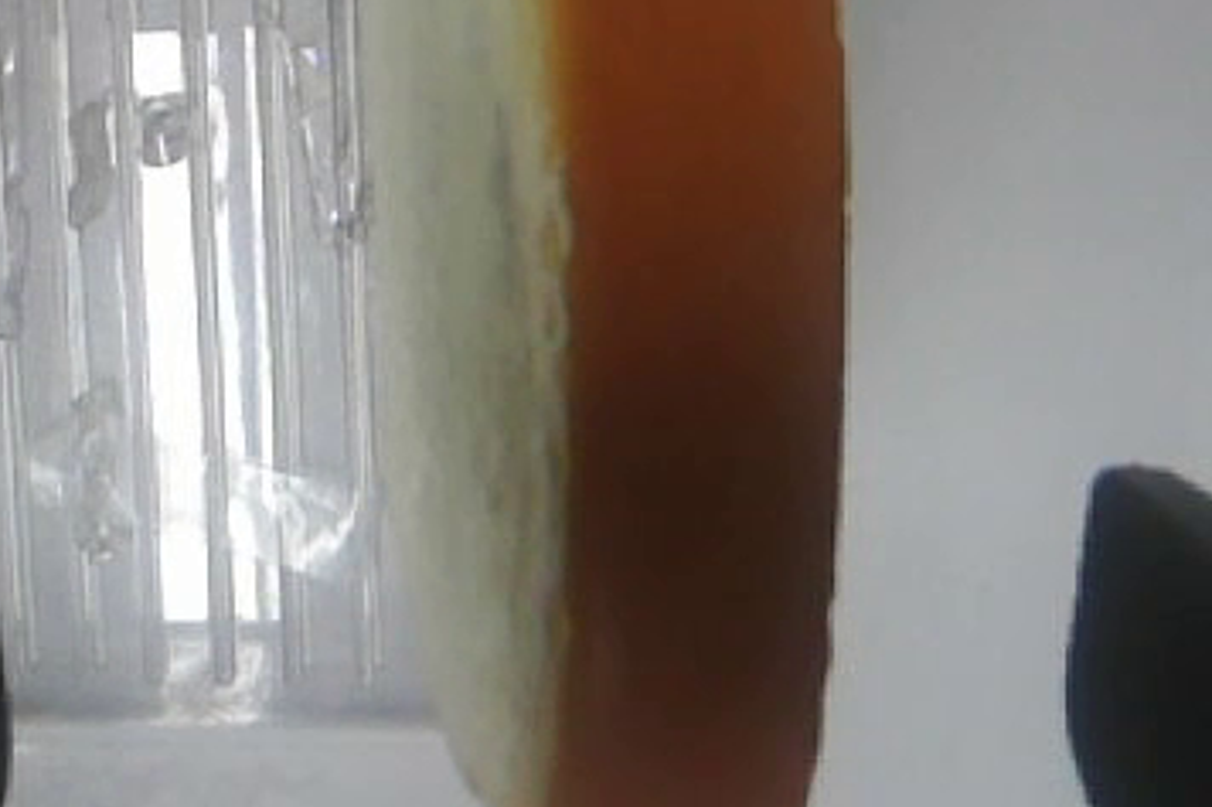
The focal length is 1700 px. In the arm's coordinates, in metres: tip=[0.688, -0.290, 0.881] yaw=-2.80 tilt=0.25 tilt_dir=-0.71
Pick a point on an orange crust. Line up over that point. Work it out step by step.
Orange crust: pixel (696, 49)
Where the gripper would land: (511, 607)
Offset right in the image: about 0.012 m
Offset up in the image: about 0.042 m
Image right, in the arm's axes = (cos(yaw), sin(yaw)) = (cos(-2.80), sin(-2.80)) = (-0.942, -0.335)
Image up, in the arm's axes = (-sin(yaw), cos(yaw)) = (0.335, -0.942)
Move = offset right * image right + offset up * image up = 0.012 * (-0.942, -0.335) + 0.042 * (0.335, -0.942) = (0.003, -0.044) m
New position = tip + move = (0.688, -0.290) + (0.003, -0.044) = (0.691, -0.334) m
Distance to move = sqrt(0.003^2 + (-0.044)^2) = 0.044 m
Lined up before moving (within 0.02 m)? 0.044 >= 0.02, so no
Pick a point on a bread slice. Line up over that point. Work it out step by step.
Bread slice: pixel (597, 1)
Where the gripper would land: (511, 607)
Offset right in the image: about 0.005 m
Offset up in the image: about 0.044 m
Image right, in the arm's axes = (cos(yaw), sin(yaw)) = (cos(-2.80), sin(-2.80)) = (-0.942, -0.335)
Image up, in the arm's axes = (-sin(yaw), cos(yaw)) = (0.335, -0.942)
Move = offset right * image right + offset up * image up = 0.005 * (-0.942, -0.335) + 0.044 * (0.335, -0.942) = (0.010, -0.043) m
New position = tip + move = (0.688, -0.290) + (0.010, -0.043) = (0.698, -0.333) m
Distance to move = sqrt(0.010^2 + (-0.043)^2) = 0.044 m
Lined up before moving (within 0.02 m)? 0.044 >= 0.02, so no
